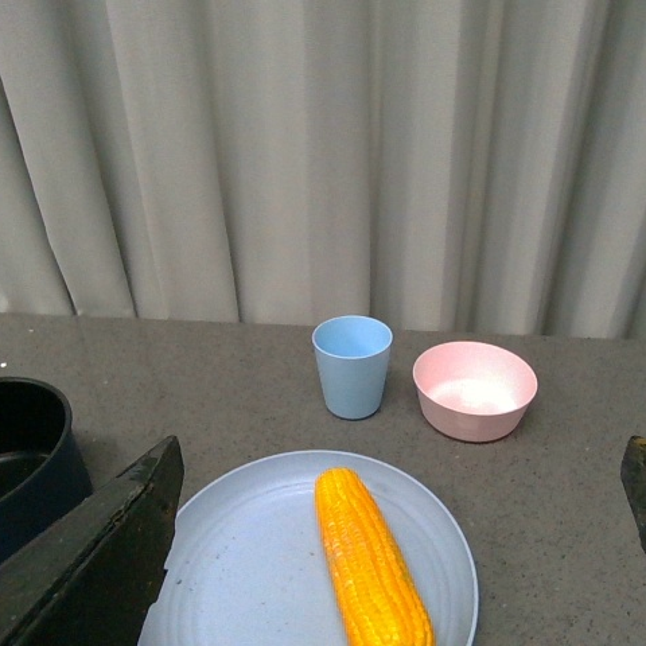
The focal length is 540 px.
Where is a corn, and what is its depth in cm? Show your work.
Pixel: (368, 557)
Opposite edges: (328, 571), (399, 552)
Size in the image = √((399 − 328)² + (571 − 552)²) = 73 px
Real size ≈ 4.8 cm
Depth = focal length × real size ÷ size in the image = 540 × 4.8 ÷ 73 = 35.5 cm
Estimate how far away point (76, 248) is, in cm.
66.9
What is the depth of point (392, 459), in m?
0.49
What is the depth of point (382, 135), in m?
0.61
